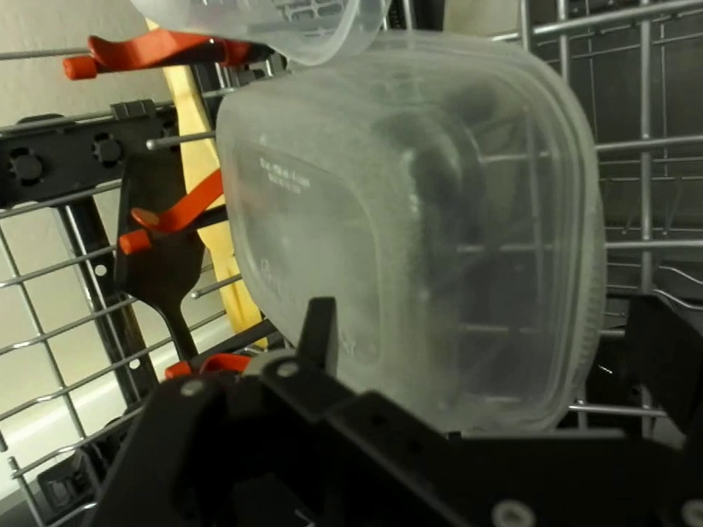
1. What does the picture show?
A black gripper is next to a translucent plastic container in a dishwasher rack, with another clear container, orange-red clips and long utensils nearby.
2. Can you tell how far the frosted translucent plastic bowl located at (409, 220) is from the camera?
154 mm
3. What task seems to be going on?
Loading or unloading a dishwasher
